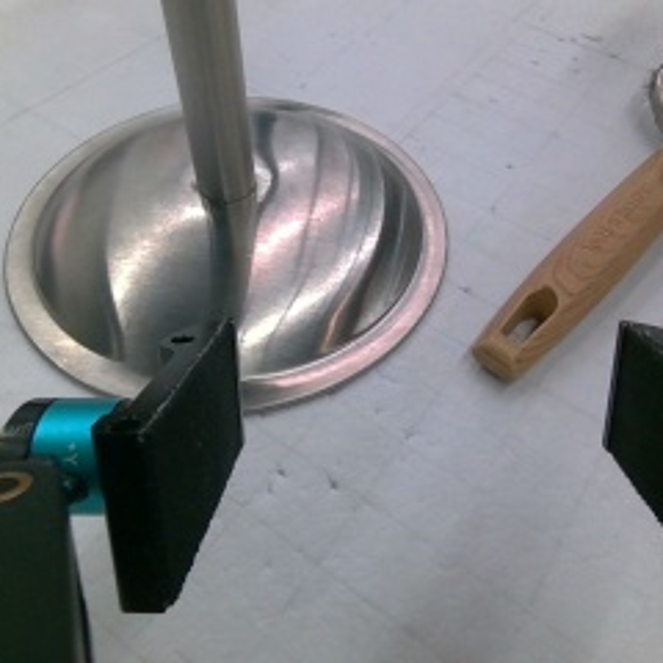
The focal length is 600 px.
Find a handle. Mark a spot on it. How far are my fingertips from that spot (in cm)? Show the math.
Where the fingertips would meet: at (418, 371), depth ≈ 11.4 cm
Handle: at (581, 269), depth ≈ 18.8 cm
Forward = object depth - fingertip depth = 18.8 - 11.4 = 7.4 cm
Right of the fingertips ≈ 5.7 cm
Down from the fingertips ≈ -2.7 cm
Straight-line distance = √(forward² + right² + down²) = √(7.4² + 5.7² + (-2.7)²) = 9.7 cm
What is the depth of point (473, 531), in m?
0.155
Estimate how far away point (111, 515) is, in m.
0.072
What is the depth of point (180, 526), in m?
0.079
